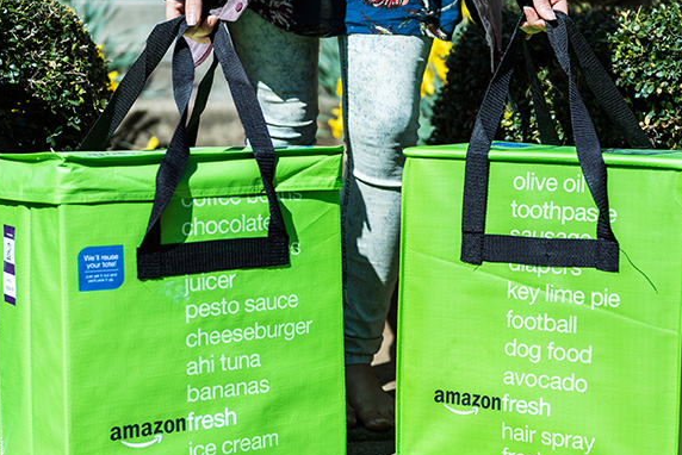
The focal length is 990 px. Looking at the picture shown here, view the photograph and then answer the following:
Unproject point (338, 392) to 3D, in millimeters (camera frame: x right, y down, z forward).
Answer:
(-7, 370, 2205)

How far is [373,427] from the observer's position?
254 cm

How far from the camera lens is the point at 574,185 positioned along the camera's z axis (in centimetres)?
204

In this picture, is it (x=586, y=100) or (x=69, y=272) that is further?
(x=586, y=100)

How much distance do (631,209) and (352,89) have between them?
31.4 inches

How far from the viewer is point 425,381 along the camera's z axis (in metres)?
2.23

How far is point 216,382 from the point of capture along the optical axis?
208 cm

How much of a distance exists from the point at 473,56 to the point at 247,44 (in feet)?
2.66

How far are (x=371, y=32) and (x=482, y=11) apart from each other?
11.3 inches

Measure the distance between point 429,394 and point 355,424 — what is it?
423mm

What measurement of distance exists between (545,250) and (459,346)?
30 centimetres

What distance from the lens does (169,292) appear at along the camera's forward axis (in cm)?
201

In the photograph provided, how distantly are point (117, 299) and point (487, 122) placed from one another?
2.84 ft

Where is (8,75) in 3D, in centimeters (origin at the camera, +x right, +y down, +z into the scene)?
(-80, -37, 244)

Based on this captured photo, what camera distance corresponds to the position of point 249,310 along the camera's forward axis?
2.09 meters

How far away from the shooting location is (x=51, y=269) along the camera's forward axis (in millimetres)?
1938

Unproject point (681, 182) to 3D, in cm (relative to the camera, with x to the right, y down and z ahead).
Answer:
(68, -9, 194)

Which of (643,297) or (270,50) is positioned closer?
(643,297)

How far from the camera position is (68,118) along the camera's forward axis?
8.37 feet

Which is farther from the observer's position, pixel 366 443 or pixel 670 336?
pixel 366 443

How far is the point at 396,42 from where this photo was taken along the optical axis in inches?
94.4
